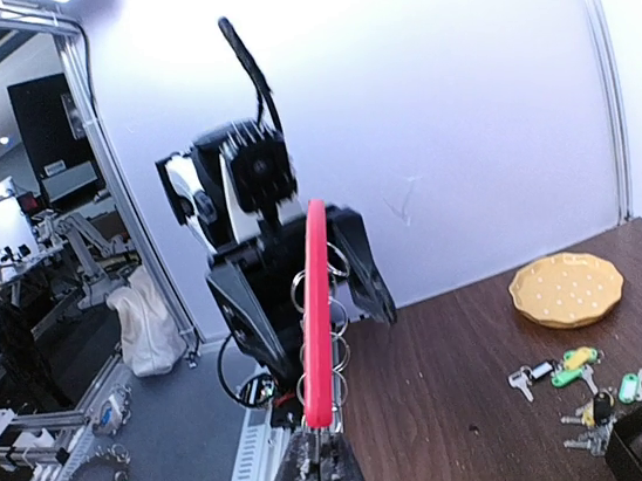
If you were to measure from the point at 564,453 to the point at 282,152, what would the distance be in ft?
1.379

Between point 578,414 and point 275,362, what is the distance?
0.396 meters

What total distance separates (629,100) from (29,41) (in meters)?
4.321

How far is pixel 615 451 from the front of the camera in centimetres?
26.7

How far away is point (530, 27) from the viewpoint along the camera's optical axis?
0.611 metres

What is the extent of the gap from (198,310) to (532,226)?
73.2 cm

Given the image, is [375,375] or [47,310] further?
[47,310]

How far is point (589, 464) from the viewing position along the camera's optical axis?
0.310m

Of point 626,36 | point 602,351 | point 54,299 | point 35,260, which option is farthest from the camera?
point 54,299

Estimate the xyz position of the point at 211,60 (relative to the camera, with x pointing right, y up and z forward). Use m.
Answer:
(-0.192, 0.318, 0.635)

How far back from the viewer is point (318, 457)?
0.081 meters

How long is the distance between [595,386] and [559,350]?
0.089m

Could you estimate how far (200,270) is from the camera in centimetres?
78.6

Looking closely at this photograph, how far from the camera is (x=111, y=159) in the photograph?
27.01 inches

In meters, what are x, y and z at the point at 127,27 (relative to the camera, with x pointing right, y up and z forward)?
(-0.358, 0.395, 0.604)

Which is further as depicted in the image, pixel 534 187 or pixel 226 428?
pixel 534 187

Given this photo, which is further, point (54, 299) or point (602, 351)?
point (54, 299)

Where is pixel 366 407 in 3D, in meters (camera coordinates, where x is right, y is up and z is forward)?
(0.064, -0.236, 0.525)

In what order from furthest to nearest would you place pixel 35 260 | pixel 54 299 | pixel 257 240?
pixel 54 299, pixel 35 260, pixel 257 240

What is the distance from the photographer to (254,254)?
0.844 ft

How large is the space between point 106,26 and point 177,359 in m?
0.688

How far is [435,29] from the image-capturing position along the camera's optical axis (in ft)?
2.039

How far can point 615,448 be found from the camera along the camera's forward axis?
0.875ft
